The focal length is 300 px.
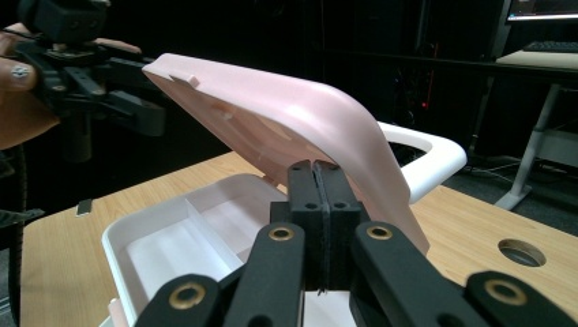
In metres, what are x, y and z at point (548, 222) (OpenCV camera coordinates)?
(1.223, 0.280, 1.383)

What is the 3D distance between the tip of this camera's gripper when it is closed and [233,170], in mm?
522

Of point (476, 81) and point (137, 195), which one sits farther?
point (476, 81)

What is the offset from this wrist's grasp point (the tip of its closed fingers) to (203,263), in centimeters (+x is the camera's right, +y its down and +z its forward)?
(-8.1, 7.9, 13.9)

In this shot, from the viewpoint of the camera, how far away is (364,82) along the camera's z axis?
1866mm

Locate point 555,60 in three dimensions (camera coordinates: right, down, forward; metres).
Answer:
(0.840, -0.323, 0.927)

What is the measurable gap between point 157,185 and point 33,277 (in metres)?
0.23

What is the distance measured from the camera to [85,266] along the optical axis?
40.1 cm

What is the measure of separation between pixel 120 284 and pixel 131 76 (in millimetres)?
179

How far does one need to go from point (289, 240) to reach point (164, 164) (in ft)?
3.58

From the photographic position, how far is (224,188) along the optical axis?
326 mm

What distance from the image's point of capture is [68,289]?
1.208 ft

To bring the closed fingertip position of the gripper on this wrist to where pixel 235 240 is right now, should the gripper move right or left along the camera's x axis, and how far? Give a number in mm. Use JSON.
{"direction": "left", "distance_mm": 58}

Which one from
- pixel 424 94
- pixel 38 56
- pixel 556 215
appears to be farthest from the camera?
pixel 424 94

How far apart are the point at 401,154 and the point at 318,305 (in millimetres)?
1847

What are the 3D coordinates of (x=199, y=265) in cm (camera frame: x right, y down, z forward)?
(-7.5, 8.6, 25.1)

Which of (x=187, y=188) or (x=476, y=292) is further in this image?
(x=187, y=188)

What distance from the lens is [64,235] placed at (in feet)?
1.52

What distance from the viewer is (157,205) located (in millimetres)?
284

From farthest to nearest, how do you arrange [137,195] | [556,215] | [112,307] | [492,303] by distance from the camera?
[556,215]
[137,195]
[112,307]
[492,303]

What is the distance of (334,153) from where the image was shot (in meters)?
0.10

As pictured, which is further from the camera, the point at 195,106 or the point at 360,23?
the point at 360,23

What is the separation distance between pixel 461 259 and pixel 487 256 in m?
0.03

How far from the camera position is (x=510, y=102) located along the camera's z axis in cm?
180.1

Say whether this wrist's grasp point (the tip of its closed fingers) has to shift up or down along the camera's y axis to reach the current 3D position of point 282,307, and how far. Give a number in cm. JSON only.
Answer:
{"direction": "down", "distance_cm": 1.7}

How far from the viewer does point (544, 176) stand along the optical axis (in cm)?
173.2

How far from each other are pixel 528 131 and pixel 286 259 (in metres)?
2.29
